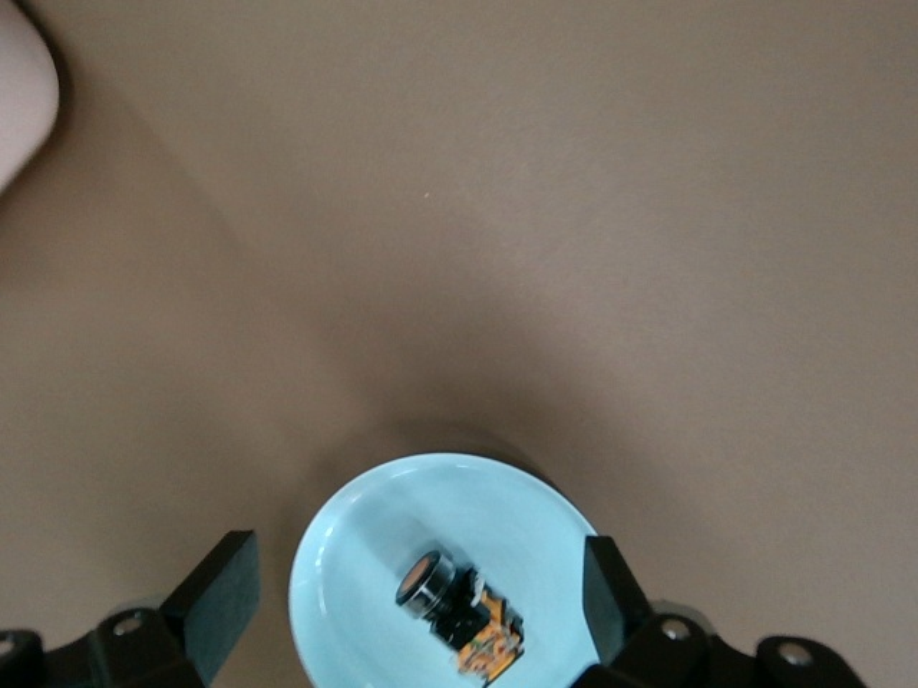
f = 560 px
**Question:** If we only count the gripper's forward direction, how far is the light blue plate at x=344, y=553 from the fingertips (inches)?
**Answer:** 5.6in.

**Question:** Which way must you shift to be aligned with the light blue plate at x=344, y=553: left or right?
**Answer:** Left.

